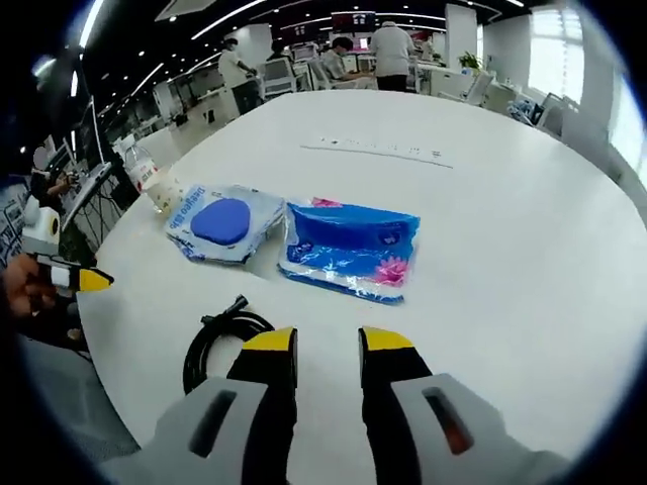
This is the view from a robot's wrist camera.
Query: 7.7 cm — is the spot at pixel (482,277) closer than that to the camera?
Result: no
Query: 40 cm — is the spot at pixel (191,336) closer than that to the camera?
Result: yes
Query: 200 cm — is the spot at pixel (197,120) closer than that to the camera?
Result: no
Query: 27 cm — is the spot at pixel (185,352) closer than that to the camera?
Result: yes
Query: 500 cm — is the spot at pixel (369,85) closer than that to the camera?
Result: yes
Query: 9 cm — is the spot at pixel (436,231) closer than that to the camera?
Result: no
